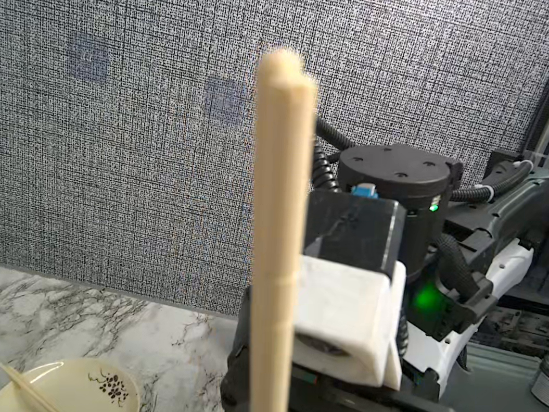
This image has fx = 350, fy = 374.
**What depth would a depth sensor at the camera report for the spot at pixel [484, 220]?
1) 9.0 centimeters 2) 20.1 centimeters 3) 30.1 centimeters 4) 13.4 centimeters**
3

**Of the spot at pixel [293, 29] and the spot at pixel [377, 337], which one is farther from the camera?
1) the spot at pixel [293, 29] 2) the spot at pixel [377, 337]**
1

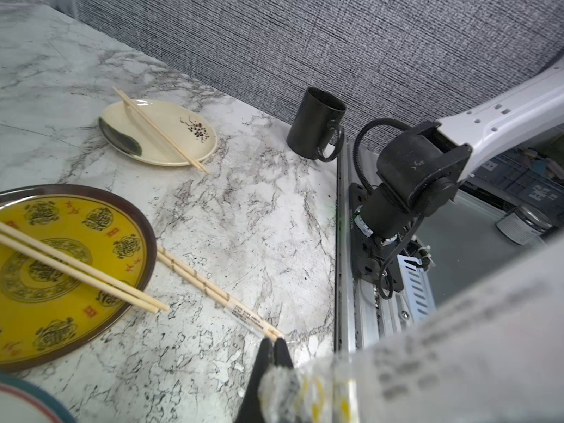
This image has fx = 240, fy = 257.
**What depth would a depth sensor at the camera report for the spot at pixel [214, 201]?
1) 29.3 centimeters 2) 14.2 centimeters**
1

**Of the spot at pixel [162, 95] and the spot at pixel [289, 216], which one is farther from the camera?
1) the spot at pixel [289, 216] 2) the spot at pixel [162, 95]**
2

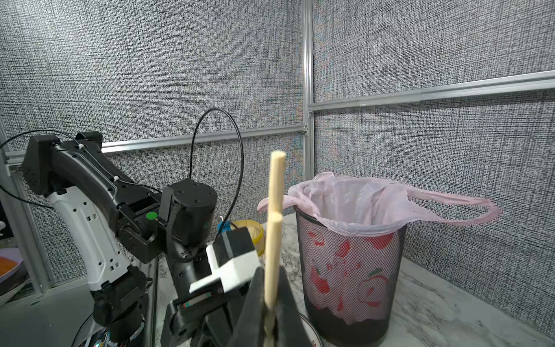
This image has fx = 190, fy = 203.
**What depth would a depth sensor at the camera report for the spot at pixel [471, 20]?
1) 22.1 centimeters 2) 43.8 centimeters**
2

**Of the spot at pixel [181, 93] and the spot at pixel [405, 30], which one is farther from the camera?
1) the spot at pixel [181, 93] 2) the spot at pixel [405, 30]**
1

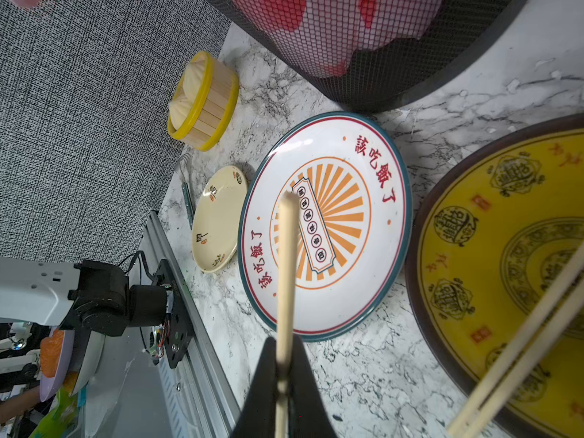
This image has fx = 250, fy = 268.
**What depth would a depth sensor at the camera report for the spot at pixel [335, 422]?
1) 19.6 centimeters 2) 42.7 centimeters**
1

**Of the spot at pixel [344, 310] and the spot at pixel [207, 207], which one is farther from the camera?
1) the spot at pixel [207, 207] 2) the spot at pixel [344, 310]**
1

